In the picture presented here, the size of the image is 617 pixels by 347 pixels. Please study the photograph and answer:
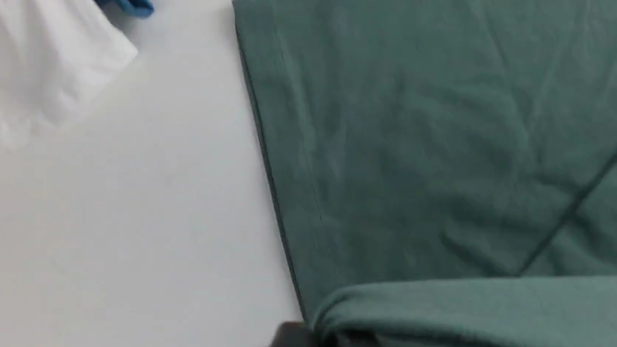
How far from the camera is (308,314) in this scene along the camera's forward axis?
349 mm

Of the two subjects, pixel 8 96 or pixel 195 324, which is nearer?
pixel 195 324

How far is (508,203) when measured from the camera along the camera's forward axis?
1.158ft

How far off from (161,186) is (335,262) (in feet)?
0.379

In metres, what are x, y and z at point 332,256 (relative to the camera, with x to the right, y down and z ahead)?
(0.013, 0.045, 0.360)

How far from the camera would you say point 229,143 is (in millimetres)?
398

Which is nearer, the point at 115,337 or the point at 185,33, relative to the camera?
the point at 115,337

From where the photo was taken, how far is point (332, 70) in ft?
1.325

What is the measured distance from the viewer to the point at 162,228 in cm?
38.5

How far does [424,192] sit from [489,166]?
0.038 m

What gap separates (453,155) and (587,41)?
101 millimetres

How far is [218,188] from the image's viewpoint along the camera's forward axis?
0.388m

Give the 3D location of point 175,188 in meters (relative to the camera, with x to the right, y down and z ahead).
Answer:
(-0.078, 0.009, 0.393)

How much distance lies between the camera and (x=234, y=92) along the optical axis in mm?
411

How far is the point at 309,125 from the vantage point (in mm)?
393

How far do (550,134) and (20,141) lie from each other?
1.044ft

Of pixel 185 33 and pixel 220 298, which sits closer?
pixel 220 298

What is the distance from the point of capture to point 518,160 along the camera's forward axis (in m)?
0.361

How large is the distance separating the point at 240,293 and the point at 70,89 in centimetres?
17.2

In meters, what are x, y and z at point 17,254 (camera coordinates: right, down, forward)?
(-0.172, 0.048, 0.395)

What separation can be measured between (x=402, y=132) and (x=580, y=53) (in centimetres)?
10.8
